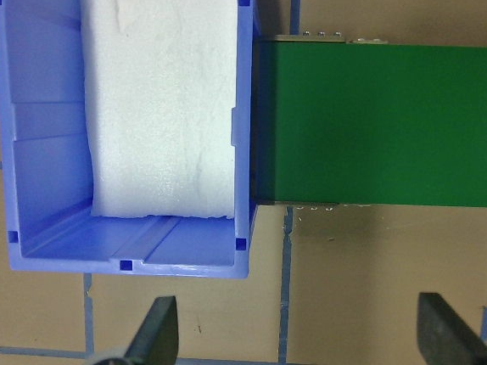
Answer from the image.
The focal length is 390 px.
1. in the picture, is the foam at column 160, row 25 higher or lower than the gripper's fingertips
higher
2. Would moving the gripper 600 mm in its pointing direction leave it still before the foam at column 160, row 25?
no
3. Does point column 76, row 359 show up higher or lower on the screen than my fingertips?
lower
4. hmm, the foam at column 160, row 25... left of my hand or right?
left
